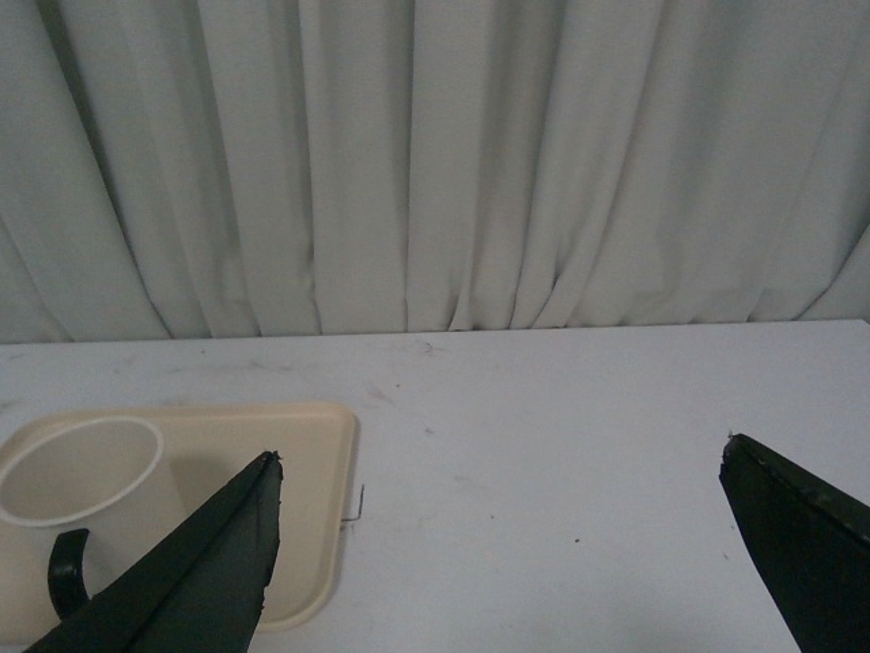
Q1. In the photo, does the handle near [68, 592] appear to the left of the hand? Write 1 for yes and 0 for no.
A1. 1

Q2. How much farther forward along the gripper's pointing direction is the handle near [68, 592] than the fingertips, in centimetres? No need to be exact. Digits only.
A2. 10

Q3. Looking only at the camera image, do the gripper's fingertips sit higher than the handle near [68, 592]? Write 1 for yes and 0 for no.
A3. 1

